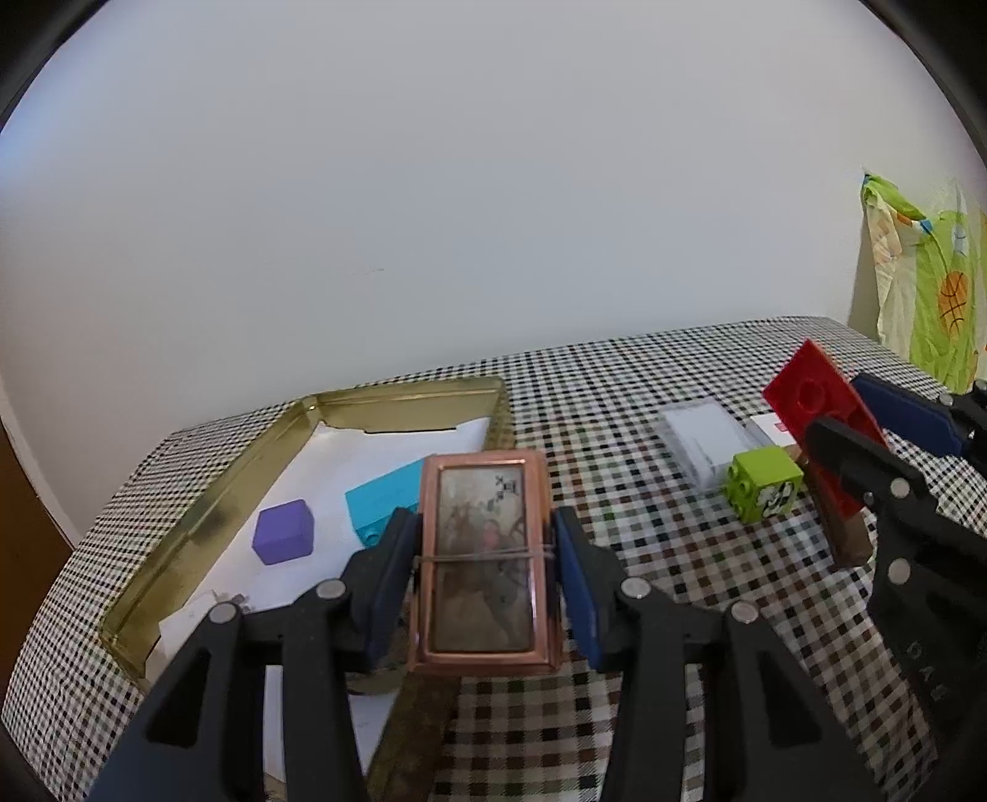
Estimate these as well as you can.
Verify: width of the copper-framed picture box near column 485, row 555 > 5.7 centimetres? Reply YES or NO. NO
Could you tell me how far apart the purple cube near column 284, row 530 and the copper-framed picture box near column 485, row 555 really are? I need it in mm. 178
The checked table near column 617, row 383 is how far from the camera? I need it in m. 0.366
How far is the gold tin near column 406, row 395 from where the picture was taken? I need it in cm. 32.0
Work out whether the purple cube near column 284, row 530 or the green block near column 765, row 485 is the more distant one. purple cube
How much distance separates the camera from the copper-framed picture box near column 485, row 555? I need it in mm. 100
